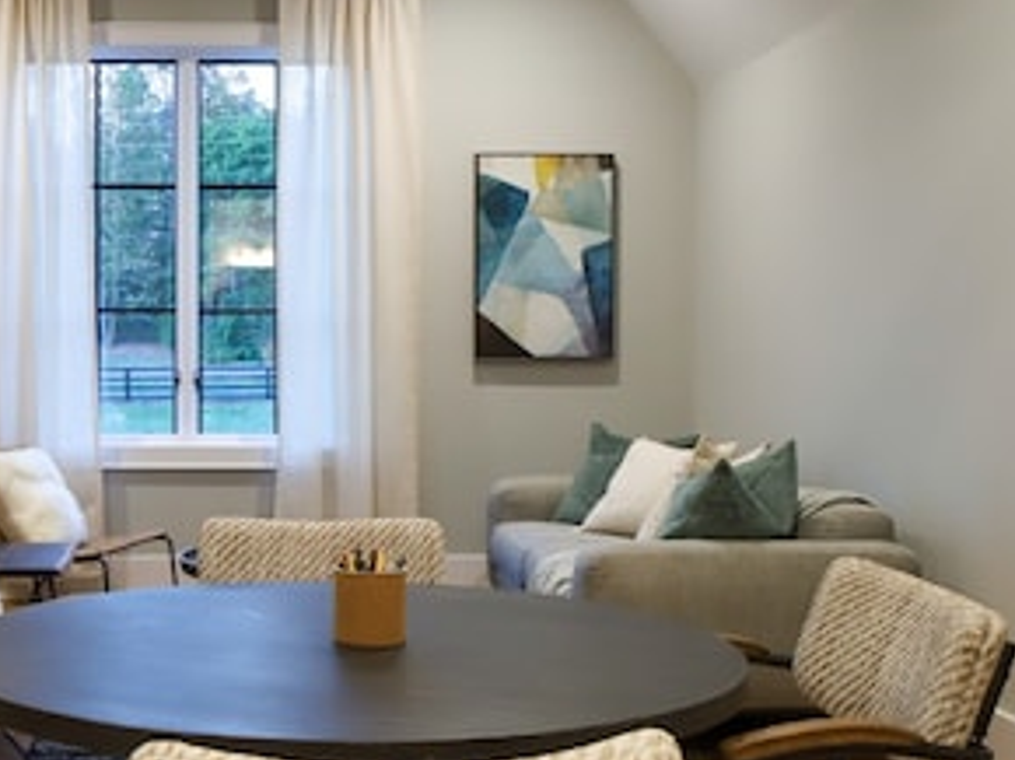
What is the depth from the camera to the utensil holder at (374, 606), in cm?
231.8
